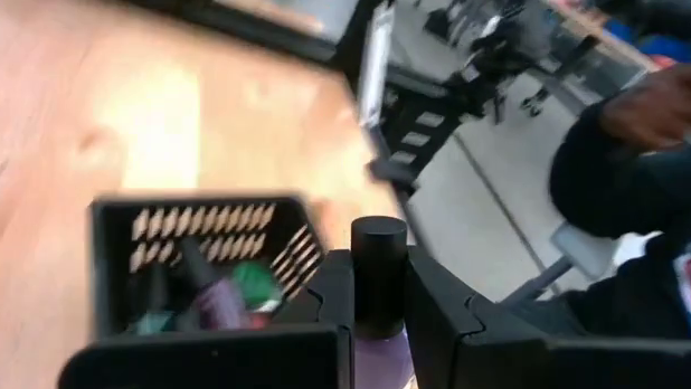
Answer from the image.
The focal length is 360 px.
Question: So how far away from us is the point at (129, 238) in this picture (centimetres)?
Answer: 18 centimetres

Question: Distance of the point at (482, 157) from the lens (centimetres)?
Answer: 262 centimetres

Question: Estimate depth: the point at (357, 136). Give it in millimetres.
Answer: 420 millimetres

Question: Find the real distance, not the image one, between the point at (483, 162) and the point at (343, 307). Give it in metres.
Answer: 2.69 metres

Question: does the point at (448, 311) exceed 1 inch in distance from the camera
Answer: yes

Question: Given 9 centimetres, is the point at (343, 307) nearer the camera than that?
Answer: yes

